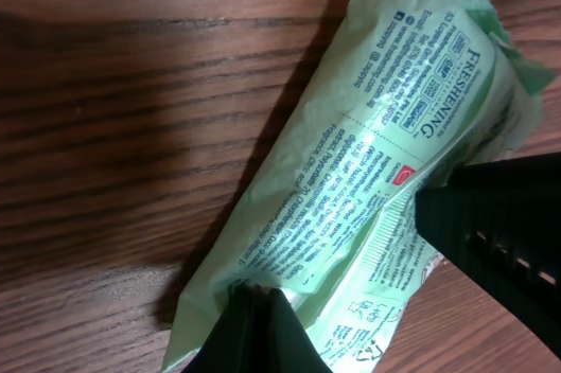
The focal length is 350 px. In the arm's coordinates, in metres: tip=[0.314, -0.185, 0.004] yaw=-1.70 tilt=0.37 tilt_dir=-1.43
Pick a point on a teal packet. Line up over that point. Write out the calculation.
Teal packet: at (419, 104)
Spot straight below the gripper: (238, 273)
Error right in the image ≈ 0.031 m
Error up in the image ≈ 0.055 m
Image right, in the arm's axes = (cos(yaw), sin(yaw)) = (cos(-1.70), sin(-1.70)) = (-0.129, -0.992)
Image up, in the arm's axes = (-sin(yaw), cos(yaw)) = (0.992, -0.129)
Move = error right × image right + error up × image up = 0.031 × (-0.129, -0.992) + 0.055 × (0.992, -0.129) = (0.051, -0.038) m
Target = tip + move = (0.314, -0.185) + (0.051, -0.038) = (0.365, -0.223) m
Length of the move = √(0.051² + (-0.038)²) = 0.064 m
Lined up before the move (within 0.02 m)? 0.064 ≥ 0.02, so no
